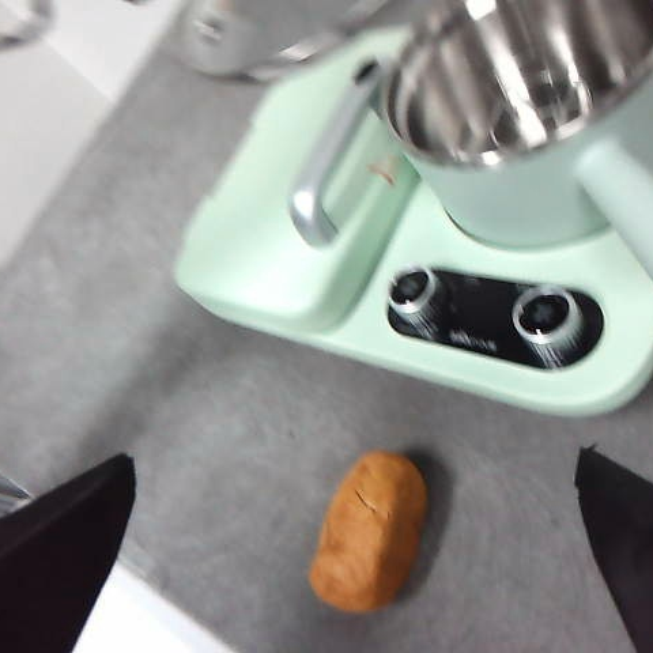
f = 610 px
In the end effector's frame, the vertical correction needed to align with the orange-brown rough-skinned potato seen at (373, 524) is 157 millimetres down.
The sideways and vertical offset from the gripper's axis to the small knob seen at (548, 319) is 100 millimetres right and 41 millimetres down.
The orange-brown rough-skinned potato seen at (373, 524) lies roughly 237 millimetres from the fingertips.
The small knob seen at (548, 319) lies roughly 223 millimetres from the fingertips.
